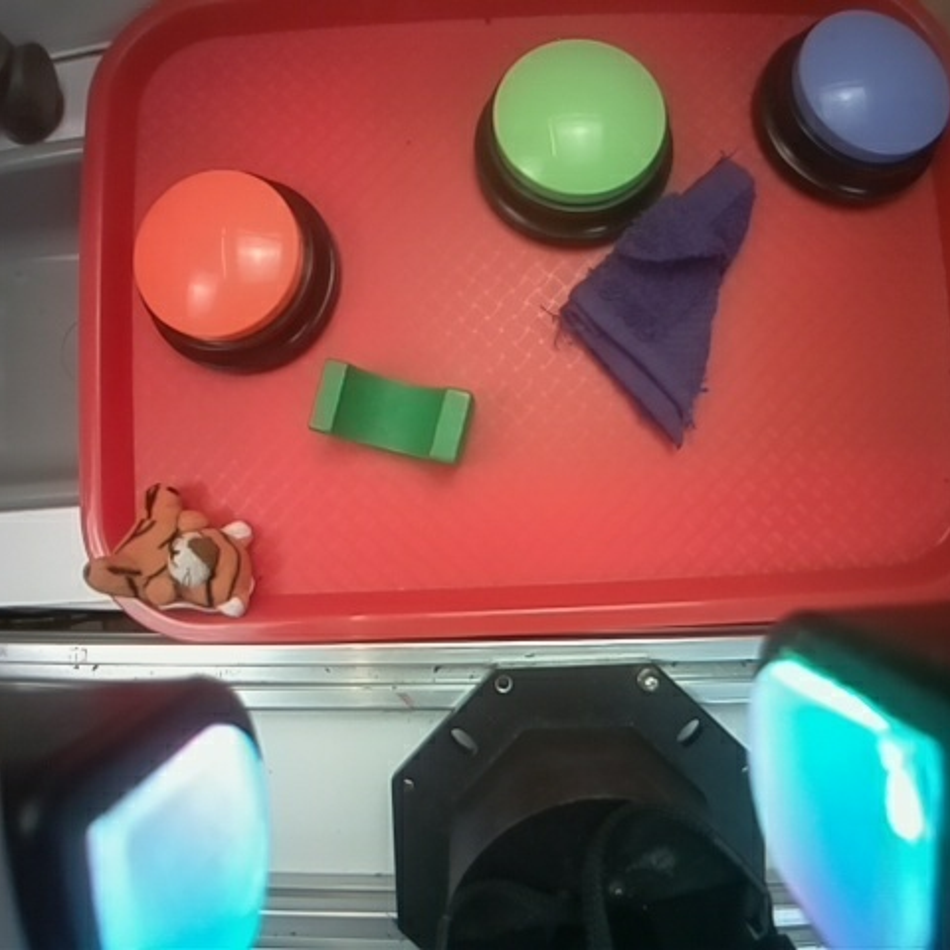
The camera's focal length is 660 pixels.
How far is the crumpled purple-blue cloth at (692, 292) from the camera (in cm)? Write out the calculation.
True span ≈ 9.2 cm
Opposite edges: (614, 380), (749, 228)
Apparent span = sqrt((749 - 614)^2 + (380 - 228)^2) = 203 px
Depth = focal length * true span / apparent span = 660 * 9.2 / 203 = 29.9 cm
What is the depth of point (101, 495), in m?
0.276
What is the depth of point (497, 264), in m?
0.292
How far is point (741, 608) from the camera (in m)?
0.279
